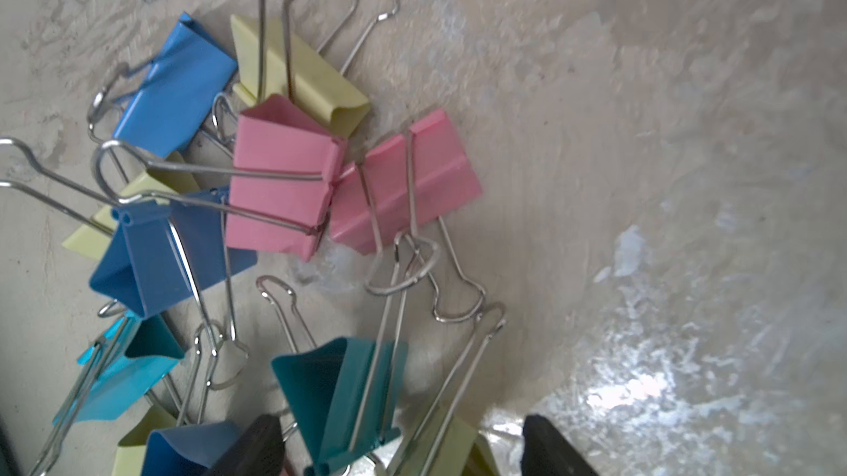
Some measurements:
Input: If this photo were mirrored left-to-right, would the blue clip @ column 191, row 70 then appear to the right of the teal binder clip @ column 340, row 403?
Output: Yes.
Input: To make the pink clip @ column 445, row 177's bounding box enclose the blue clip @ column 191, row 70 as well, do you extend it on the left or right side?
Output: Left.
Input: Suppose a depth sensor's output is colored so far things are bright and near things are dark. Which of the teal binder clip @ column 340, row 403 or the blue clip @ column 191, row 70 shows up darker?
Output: The teal binder clip.
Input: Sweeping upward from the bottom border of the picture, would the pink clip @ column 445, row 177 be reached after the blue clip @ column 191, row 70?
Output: No.
